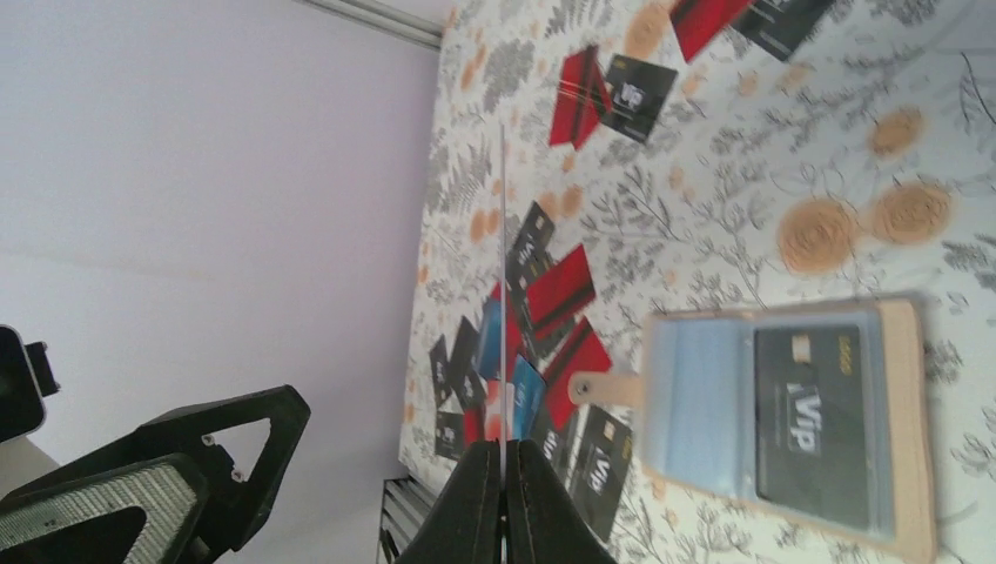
Question: So that the arms' paths don't cross, which object should the left-hand arm in the image handle, the black VIP card seen at (x=807, y=361) or the black credit card seen at (x=448, y=420)? Format: JSON
Answer: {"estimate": "the black credit card"}

Question: If the photo is flipped horizontally, on which side of the black credit card seen at (x=448, y=420) would the black VIP card seen at (x=807, y=361) appear: right or left? Format: JSON
Answer: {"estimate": "left"}

Question: If the camera's view of one object were obstructed by the other after lining them up, which would be getting obstructed, the black VIP card seen at (x=807, y=361) or the black credit card seen at (x=448, y=420)? Format: JSON
Answer: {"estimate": "the black credit card"}

